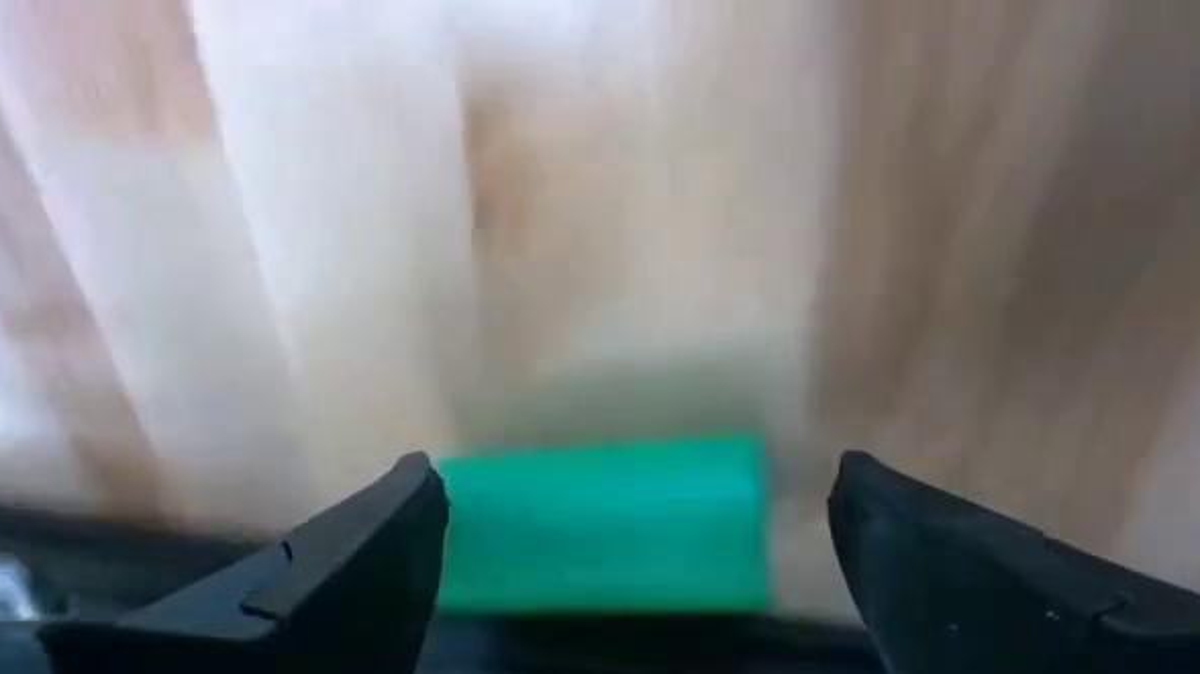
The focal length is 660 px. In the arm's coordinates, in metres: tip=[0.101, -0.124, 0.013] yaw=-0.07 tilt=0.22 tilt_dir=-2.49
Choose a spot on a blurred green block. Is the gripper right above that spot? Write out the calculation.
Blurred green block: at (601, 521)
Spot straight below the gripper: (637, 489)
Gap right in the image ≈ -0.006 m
Gap up in the image ≈ -0.003 m
Image right, in the arm's axes = (cos(yaw), sin(yaw)) = (cos(-0.07), sin(-0.07)) = (0.998, -0.070)
Image up, in the arm's axes = (-sin(yaw), cos(yaw)) = (0.070, 0.998)
Move = gap right * image right + gap up * image up = -0.006 * (0.998, -0.070) + (-0.003) * (0.070, 0.998) = (-0.006, -0.003) m
Target = tip + move = (0.101, -0.124) + (-0.006, -0.003) = (0.095, -0.127) m
Distance to move = sqrt((-0.006)^2 + (-0.003)^2) = 0.007 m
Lined up (within 0.02 m)? 0.007 < 0.02, so yes
